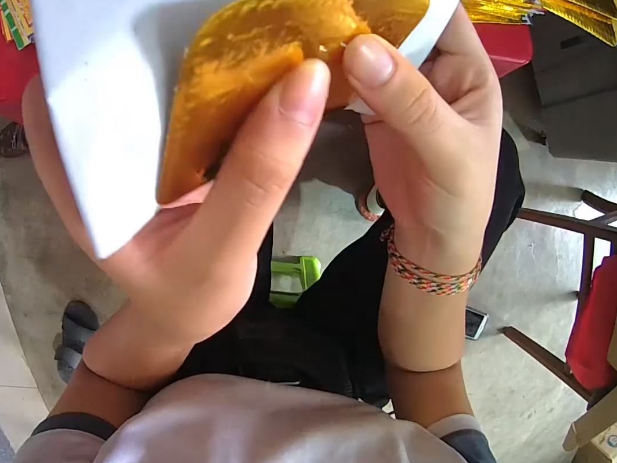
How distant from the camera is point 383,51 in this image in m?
0.093

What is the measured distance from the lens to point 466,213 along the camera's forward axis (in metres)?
0.137

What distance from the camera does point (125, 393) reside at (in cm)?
22.8

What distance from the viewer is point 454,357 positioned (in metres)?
0.297

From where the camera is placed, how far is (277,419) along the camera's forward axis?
0.721 feet

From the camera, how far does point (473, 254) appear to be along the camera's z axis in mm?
180

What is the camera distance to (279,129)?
82mm

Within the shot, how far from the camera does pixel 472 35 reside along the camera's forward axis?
116 mm
